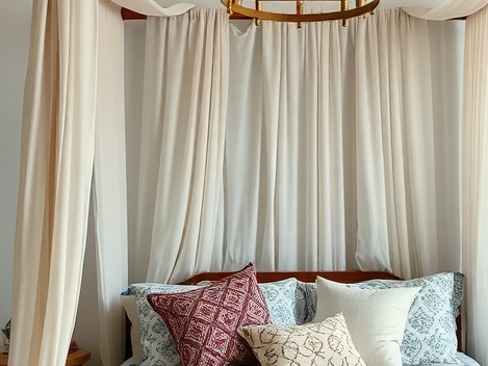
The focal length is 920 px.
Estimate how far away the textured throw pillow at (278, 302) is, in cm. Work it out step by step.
Opposite edges: (280, 280), (280, 326)
Physical size ≈ 22.0 cm
Apparent size = 326 - 280 = 46 px
Distance = focal length × physical size / apparent size = 920 × 22.0 / 46 = 440.0 cm
